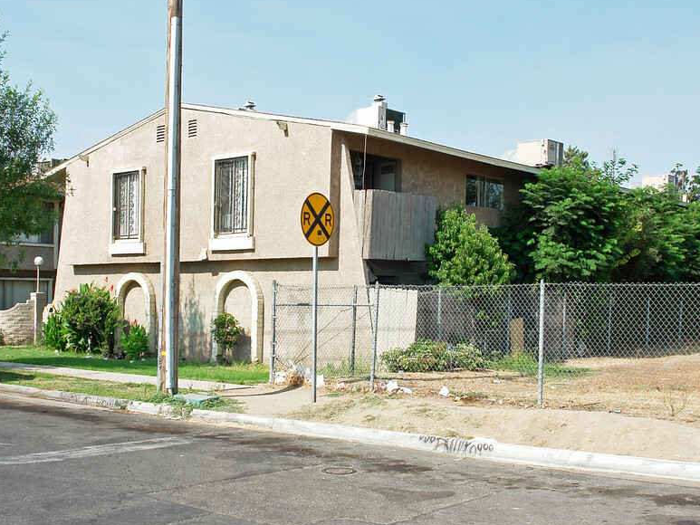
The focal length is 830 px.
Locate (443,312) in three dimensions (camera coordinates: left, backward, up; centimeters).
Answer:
(-211, -1864, -113)

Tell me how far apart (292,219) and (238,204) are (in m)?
2.10

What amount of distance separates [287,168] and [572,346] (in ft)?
32.2

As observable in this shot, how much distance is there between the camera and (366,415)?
39.3 feet

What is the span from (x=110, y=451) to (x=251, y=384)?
21.4 feet

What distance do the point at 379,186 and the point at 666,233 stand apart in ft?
38.1

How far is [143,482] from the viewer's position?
26.3ft

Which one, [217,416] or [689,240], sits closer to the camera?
[217,416]

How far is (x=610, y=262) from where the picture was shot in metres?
23.3

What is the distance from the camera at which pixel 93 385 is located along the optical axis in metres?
16.2

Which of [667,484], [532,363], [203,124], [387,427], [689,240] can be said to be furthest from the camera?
[689,240]

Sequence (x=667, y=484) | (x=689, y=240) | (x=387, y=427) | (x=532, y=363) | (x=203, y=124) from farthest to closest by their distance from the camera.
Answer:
(x=689, y=240) > (x=203, y=124) > (x=532, y=363) > (x=387, y=427) > (x=667, y=484)

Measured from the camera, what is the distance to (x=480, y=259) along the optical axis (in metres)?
19.7

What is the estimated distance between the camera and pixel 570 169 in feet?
75.7

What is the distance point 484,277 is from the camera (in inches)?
771

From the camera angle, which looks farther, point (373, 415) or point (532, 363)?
point (532, 363)

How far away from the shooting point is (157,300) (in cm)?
2383

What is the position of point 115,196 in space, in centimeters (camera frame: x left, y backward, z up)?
(699, -2483, 196)

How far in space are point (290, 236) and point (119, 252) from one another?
6821 millimetres

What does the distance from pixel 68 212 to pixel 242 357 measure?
948 centimetres

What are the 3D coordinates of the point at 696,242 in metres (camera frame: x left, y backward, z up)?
(-12.68, -29.92, 0.74)

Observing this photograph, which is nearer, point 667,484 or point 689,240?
point 667,484

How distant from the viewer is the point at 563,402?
12943mm
